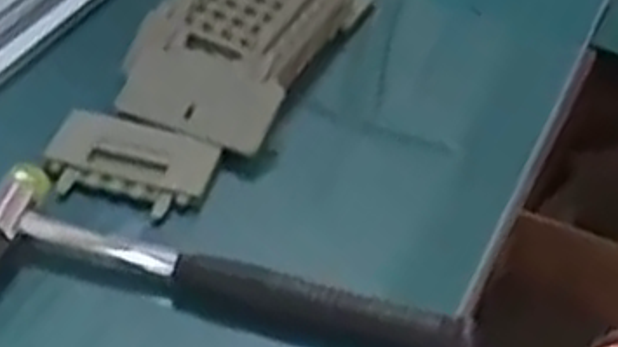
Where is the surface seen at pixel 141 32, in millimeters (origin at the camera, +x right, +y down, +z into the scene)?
(-95, -81, 661)

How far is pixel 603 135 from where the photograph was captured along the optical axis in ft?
3.96

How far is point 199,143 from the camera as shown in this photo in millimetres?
615

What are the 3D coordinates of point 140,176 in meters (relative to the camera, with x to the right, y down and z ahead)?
(-0.088, 0.002, 0.600)

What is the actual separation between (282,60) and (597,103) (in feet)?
1.98

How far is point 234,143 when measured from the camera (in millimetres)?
618

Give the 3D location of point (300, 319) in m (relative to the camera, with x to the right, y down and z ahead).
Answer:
(-0.004, 0.068, 0.544)

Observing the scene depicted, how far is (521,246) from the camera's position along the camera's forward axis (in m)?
0.91

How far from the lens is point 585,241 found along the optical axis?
901mm

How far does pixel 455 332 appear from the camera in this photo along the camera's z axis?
0.53 meters

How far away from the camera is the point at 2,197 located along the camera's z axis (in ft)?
1.87

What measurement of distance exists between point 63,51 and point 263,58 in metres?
0.12

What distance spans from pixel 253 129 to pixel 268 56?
4.8 centimetres

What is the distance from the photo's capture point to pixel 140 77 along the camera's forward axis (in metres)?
0.64

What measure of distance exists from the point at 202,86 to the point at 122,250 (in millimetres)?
122

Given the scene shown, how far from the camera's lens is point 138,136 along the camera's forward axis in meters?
0.62

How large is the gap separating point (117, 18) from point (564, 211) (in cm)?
77.3
